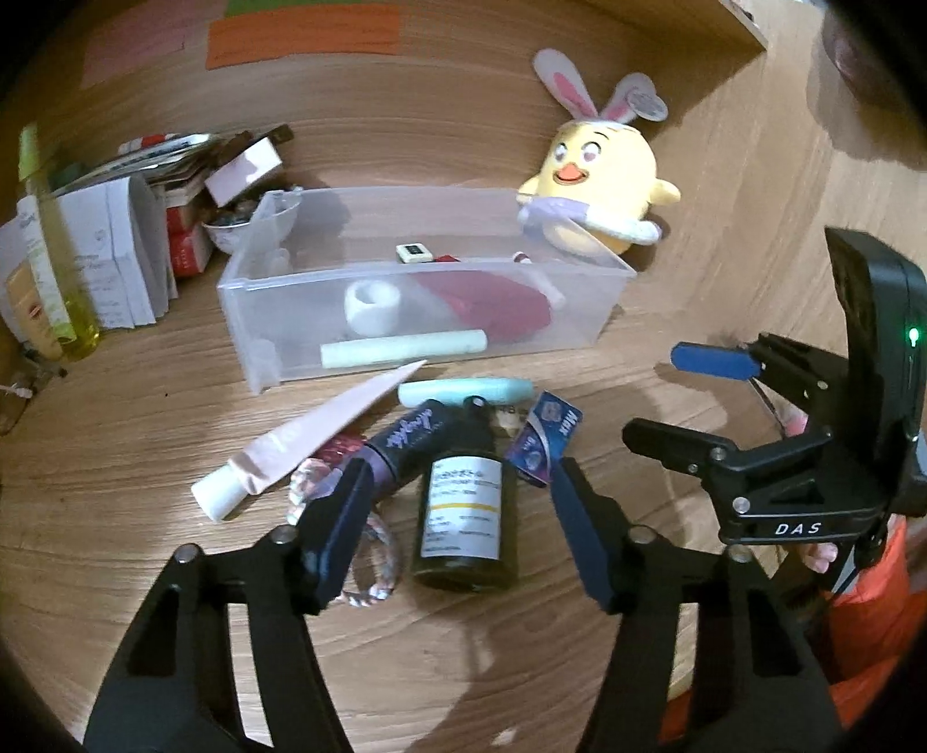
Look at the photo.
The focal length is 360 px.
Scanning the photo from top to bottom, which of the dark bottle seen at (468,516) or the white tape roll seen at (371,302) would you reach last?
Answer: The dark bottle.
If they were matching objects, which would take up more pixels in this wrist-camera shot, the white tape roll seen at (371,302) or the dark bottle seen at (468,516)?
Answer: The dark bottle.
